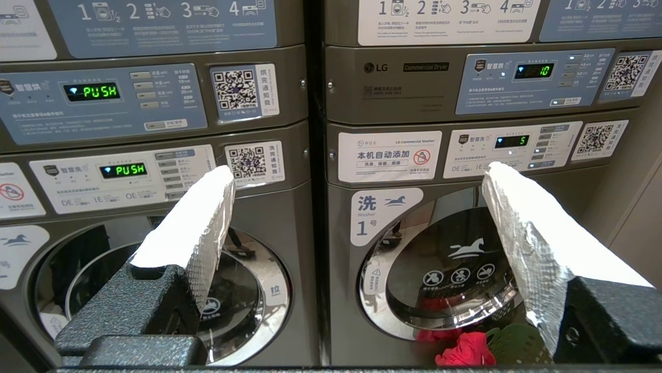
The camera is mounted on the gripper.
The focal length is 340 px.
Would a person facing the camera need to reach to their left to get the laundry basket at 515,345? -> Yes
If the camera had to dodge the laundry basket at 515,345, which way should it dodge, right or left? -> Left
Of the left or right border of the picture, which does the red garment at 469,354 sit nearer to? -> Right
